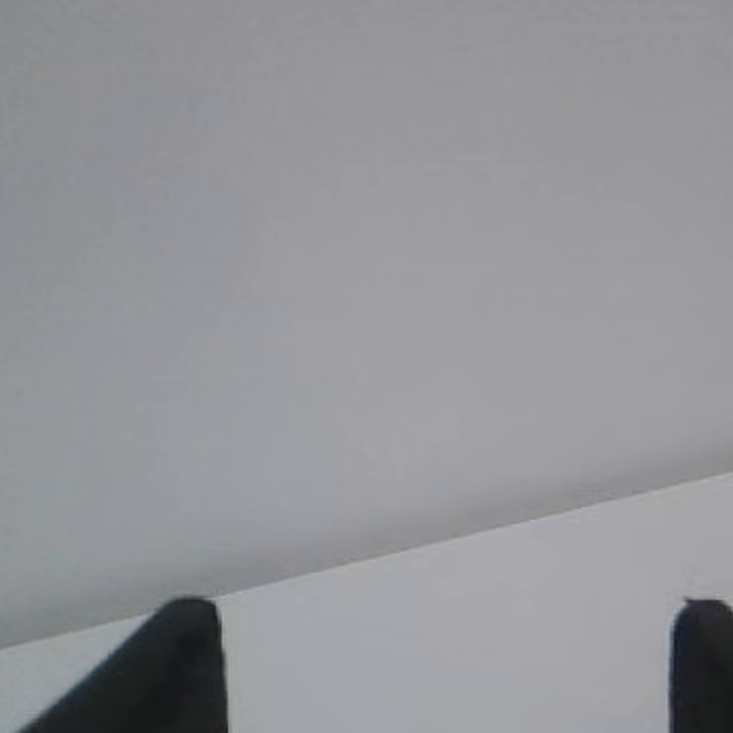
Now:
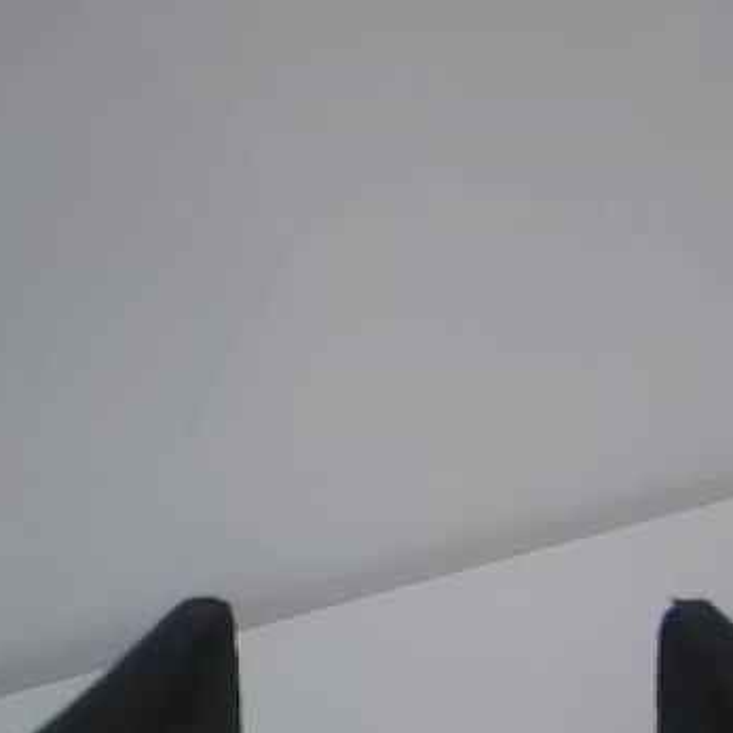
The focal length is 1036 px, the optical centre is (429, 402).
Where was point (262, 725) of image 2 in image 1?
[257, 685]
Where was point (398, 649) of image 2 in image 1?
[396, 613]
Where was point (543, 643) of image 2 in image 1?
[545, 611]
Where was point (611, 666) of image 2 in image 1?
[613, 635]
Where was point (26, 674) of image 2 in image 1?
[18, 630]
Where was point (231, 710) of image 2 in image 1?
on the gripper
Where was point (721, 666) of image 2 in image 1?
on the gripper
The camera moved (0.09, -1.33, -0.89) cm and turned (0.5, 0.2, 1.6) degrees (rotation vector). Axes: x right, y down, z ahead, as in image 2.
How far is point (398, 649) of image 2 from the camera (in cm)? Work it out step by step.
Match in image 1: (396, 613)
Lens distortion: small
Corrected for the turn = (396, 613) rotated by (-0.5, -0.2, -1.6) degrees = (398, 623)
Disparity in y = 623 − 649 = -26 px
Pixels from centre = 623 − 402 = 221 px
Depth = (focal length × move down − pixels from centre × move ahead) / disparity = (1036 × (-1.33) − 221 × (-0.89)) / (-26) = (-1377.88 − (-196.69)) / (-26) = -1181.19 / (-26) = 45.4 cm
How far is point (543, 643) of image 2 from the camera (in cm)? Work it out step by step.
Match in image 1: (545, 611)
Lens distortion: small
Corrected for the turn = (545, 611) rotated by (-0.5, -0.2, -1.6) degrees = (547, 617)
Disparity in y = 617 − 643 = -26 px
Pixels from centre = 617 − 402 = 215 px
Depth = (focal length × move down − pixels from centre × move ahead) / disparity = (1036 × (-1.33) − 215 × (-0.89)) / (-26) = (-1377.88 − (-191.35)) / (-26) = -1186.53 / (-26) = 45.6 cm
